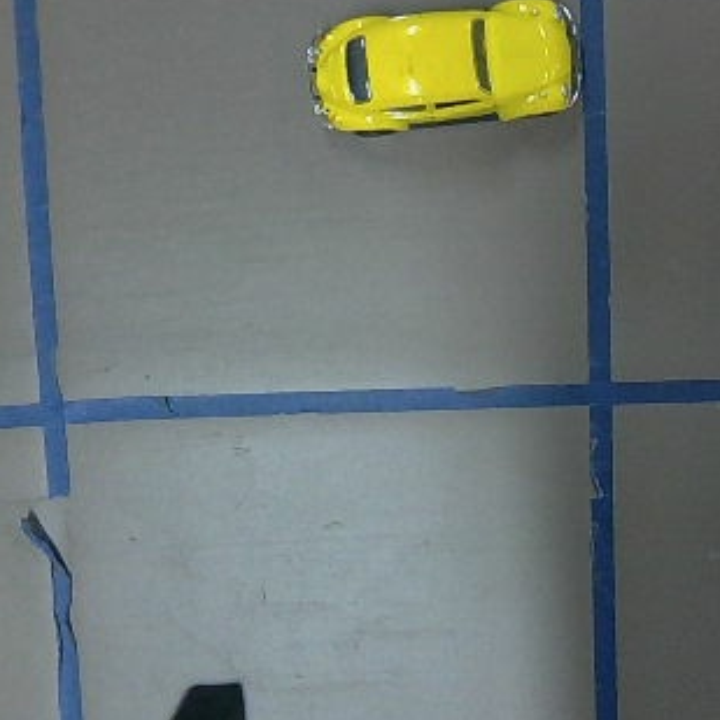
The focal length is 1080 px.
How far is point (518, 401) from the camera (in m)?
0.474
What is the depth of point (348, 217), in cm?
46.7
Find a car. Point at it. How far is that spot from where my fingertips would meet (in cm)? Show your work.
Where the fingertips would meet: at (567, 711), depth ≈ 16.0 cm
Car: at (506, 61), depth ≈ 43.1 cm
Forward = object depth − fingertip depth = 43.1 − 16.0 = 27.1 cm
Right of the fingertips ≈ -0.3 cm
Down from the fingertips ≈ -16.2 cm
Distance = √(forward² + right² + down²) = √(27.1² + (-0.3)² + (-16.2)²) = 31.6 cm
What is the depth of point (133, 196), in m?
0.465
